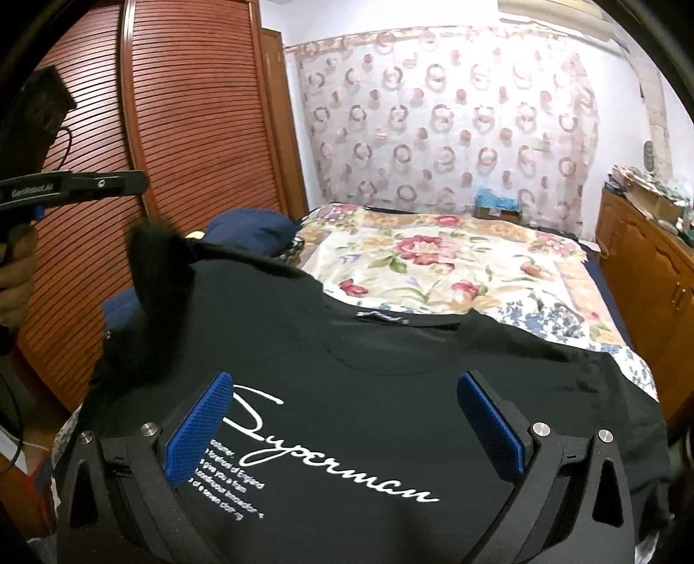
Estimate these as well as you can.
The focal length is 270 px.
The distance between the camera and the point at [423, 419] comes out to 190 mm.
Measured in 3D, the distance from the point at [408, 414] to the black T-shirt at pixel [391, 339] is 81 mm.
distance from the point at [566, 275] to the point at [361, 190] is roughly 1602 mm
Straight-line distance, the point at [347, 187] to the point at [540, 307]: 1781 mm.
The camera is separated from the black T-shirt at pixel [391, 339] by 259 mm.
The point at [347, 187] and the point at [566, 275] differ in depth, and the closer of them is the point at [566, 275].
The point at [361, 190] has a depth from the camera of 1958 mm.
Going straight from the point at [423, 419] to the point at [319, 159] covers 2173 mm.
